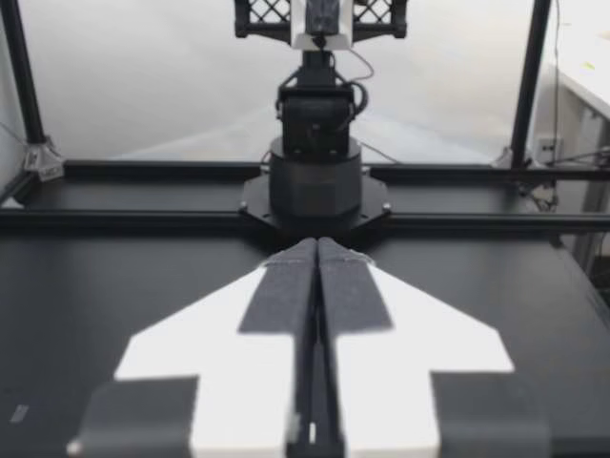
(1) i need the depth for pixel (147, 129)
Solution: 99.7 centimeters
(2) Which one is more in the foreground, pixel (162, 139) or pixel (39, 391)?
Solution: pixel (39, 391)
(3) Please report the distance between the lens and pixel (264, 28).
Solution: 60.8 centimeters
